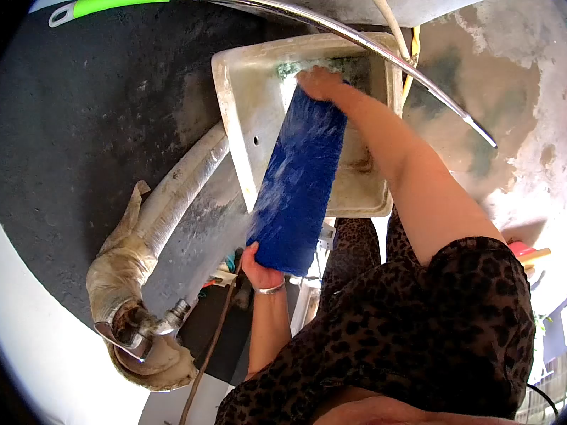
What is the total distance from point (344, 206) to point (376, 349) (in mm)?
454

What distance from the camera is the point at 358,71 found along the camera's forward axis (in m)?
0.526

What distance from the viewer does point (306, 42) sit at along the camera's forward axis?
0.348 m

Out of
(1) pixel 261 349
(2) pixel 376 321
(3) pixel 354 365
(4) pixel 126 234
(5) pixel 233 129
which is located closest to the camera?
(3) pixel 354 365

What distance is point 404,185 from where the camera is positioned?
0.250 metres

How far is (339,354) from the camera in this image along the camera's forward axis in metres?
0.182

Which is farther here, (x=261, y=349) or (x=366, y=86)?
(x=366, y=86)

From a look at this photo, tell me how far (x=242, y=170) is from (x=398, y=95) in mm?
406

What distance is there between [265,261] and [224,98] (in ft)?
1.162

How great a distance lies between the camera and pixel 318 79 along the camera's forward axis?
1.273ft

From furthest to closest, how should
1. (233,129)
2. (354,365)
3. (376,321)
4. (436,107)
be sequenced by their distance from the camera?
(436,107), (233,129), (376,321), (354,365)

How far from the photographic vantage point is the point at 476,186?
79.0 cm

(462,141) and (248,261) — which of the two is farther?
(462,141)

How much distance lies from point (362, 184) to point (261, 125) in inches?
13.71

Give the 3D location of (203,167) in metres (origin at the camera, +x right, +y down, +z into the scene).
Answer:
(-0.163, -0.088, 0.411)

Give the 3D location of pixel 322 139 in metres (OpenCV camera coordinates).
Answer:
(0.073, -0.139, 0.397)

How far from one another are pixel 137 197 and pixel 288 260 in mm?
283

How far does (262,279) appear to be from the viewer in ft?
1.281

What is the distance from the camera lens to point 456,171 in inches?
31.60

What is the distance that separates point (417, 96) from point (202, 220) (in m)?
0.916

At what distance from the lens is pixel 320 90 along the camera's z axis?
38.8 cm

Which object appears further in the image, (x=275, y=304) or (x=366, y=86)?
(x=366, y=86)

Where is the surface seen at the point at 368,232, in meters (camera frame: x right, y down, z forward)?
(0.309, 0.076, 0.758)
